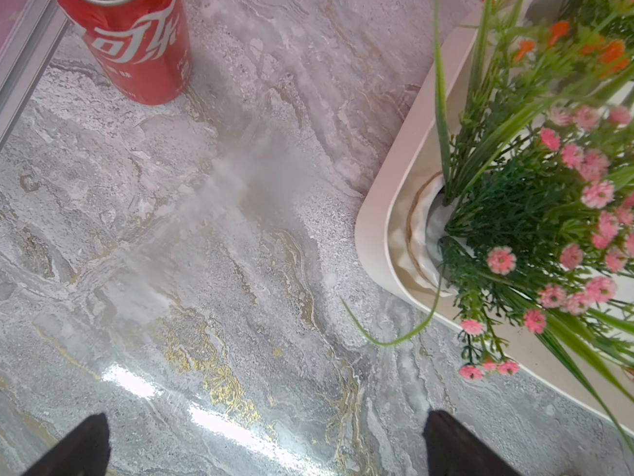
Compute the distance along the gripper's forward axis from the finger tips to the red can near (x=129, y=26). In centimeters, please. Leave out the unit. 12.8
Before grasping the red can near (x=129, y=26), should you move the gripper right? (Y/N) N
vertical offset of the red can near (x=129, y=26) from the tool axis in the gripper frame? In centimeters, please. 10.4 up
